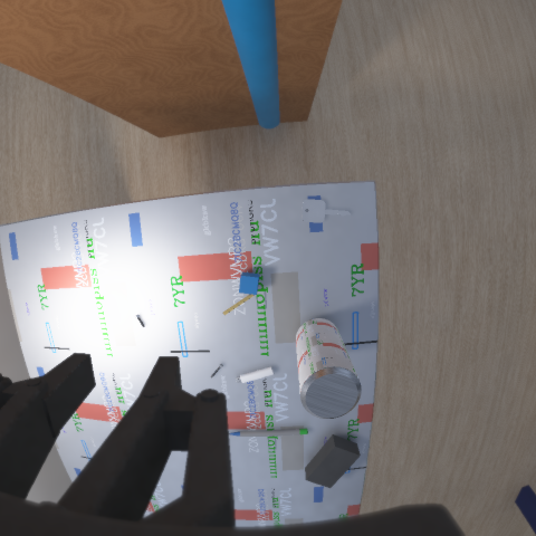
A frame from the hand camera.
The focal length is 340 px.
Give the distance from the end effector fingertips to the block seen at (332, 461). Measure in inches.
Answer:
16
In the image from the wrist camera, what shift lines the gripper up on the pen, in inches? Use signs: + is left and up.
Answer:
[-3, -9]
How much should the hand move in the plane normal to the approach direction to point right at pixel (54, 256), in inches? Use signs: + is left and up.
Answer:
[8, 0]
